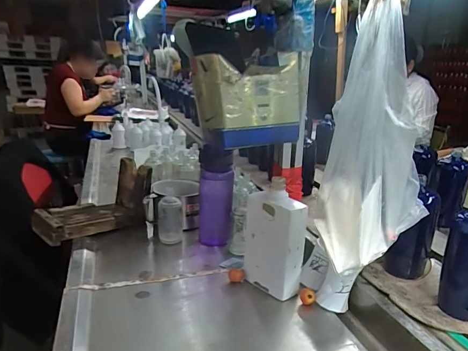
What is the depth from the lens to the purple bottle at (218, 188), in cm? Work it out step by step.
Opposite edges: (217, 146), (215, 246)
True size across the view ≈ 21.9 cm
Apparent size = sqrt((217 - 215)^2 + (246 - 146)^2) = 100 px
Focal length ≈ 370 px
Depth = focal length * true size / apparent size = 370 * 21.9 / 100 = 81.0 cm
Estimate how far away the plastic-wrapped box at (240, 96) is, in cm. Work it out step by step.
Opposite edges: (195, 99), (300, 99)
True size across the view ≈ 16.9 cm
Apparent size = 300 - 195 = 105 px
Depth = focal length * true size / apparent size = 370 * 16.9 / 105 = 59.6 cm
